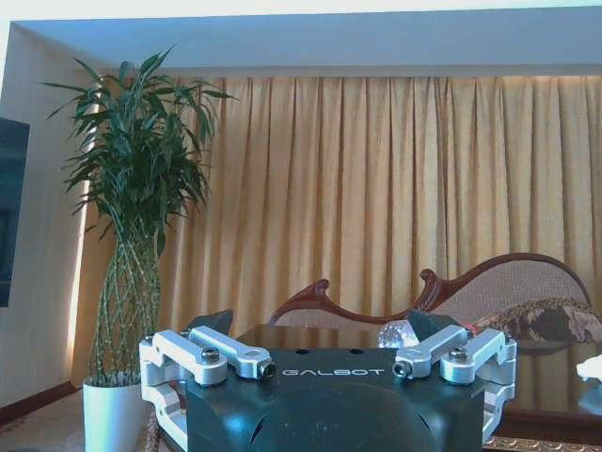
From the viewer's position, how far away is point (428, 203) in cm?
246.0

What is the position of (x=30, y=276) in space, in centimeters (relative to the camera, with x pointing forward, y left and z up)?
(223.6, 165.9, -28.0)

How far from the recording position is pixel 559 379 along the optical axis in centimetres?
48.0

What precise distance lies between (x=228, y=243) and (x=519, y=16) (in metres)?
2.127

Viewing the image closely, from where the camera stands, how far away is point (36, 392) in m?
2.298

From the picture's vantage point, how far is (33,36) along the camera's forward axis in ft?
7.150

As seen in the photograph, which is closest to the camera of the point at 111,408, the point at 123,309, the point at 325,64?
the point at 111,408

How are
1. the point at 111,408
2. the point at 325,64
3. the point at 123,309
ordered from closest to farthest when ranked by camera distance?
1. the point at 111,408
2. the point at 123,309
3. the point at 325,64

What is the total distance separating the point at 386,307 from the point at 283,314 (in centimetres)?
83.2

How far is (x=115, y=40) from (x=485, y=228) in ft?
8.607

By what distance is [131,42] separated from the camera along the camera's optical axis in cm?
221.5

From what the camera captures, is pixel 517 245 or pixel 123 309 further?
pixel 517 245

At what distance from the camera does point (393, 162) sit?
254.9 centimetres

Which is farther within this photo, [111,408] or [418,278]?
[418,278]

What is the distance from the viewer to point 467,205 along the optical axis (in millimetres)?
2508

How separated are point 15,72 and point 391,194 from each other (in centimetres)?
237.9

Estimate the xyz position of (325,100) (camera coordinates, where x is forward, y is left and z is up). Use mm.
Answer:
(2656, -167, 934)

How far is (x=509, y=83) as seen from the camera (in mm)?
2586

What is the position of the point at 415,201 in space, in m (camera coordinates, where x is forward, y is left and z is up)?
(2.504, -0.762, 0.199)

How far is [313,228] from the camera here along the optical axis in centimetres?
255.8

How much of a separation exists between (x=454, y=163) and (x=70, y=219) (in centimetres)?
266.4

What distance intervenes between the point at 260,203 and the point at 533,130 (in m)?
1.962

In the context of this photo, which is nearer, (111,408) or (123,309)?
(111,408)
